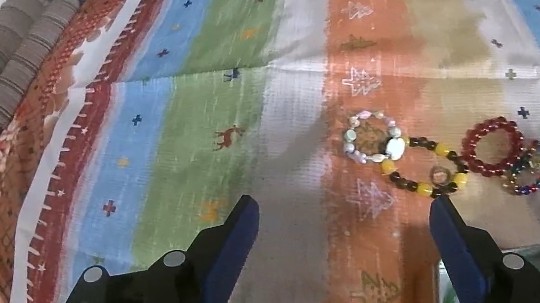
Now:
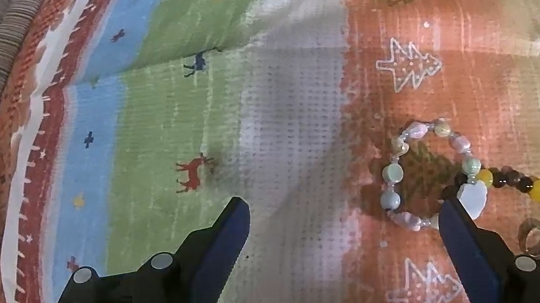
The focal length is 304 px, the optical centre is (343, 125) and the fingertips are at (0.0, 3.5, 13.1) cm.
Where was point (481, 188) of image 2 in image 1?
[400, 144]
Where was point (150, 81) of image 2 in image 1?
[196, 83]
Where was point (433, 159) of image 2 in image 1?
[374, 130]
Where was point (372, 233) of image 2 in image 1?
[338, 165]
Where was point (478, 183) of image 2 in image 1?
[398, 140]
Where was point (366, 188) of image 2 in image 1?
[334, 142]
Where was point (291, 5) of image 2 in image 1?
[292, 46]
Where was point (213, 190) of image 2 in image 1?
[240, 146]
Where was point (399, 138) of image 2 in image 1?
[353, 117]
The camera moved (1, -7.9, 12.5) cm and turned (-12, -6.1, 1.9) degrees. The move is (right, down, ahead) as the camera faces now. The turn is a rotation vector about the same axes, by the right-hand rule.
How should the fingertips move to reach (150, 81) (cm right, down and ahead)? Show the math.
In image 1: (196, 83)
Lens distortion: too large to triangulate
Depth by eye ≈ 20.6 cm
Right of the camera ≈ -15.5 cm
Down from the camera ≈ -3.5 cm
Offset = (right, down, depth) - fingertips = (-15.5, -3.5, 20.6) - (0.0, 3.5, 13.1) = (-15.5, -7.0, 7.5) cm
Would closing now pinch that exact spot? no
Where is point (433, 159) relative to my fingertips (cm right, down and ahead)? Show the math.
In image 1: (374, 130)
Lens distortion: small
With the camera's turn undone = (374, 130) rotated by (12, 6.1, -1.9) degrees = (407, 63)
Parallax in y = 63 - 159 = -96 px
Pixels from centre = 63 - 125 = -62 px
Depth = (focal length · move down - pixels from centre · move ahead) / parallax = (304 · (-7.9) - (-62) · 12.5) / (-96) = (-2401.6 - (-775)) / (-96) = -1626.6 / (-96) = 16.9 cm
Right of the camera ≈ 5.2 cm
Down from the camera ≈ 2.0 cm
Offset = (right, down, depth) - fingertips = (5.2, 2.0, 16.9) - (0.0, 3.5, 13.1) = (5.2, -1.5, 3.8) cm
Would closing now pinch that exact spot? no
